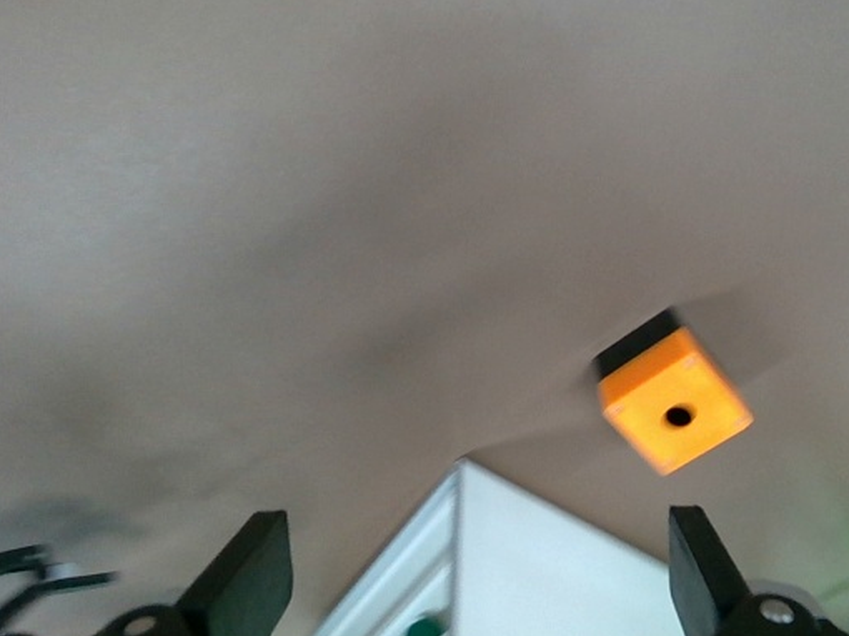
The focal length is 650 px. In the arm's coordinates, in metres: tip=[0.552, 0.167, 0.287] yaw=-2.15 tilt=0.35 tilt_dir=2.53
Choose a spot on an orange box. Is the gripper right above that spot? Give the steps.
Orange box: pixel (668, 398)
Spot straight below the gripper: (505, 178)
Offset right in the image ~ 0.108 m
Offset up in the image ~ -0.135 m
Image right, in the arm's axes = (cos(yaw), sin(yaw)) = (cos(-2.15), sin(-2.15)) = (-0.547, -0.837)
Image up, in the arm's axes = (-sin(yaw), cos(yaw)) = (0.837, -0.547)
Move = offset right * image right + offset up * image up = 0.108 * (-0.547, -0.837) + (-0.135) * (0.837, -0.547) = (-0.172, -0.017) m
New position = tip + move = (0.552, 0.167) + (-0.172, -0.017) = (0.380, 0.150) m
Distance to move = sqrt((-0.172)**2 + (-0.017)**2) = 0.173 m
Lined up (within 0.02 m)? 0.173 >= 0.02, so no
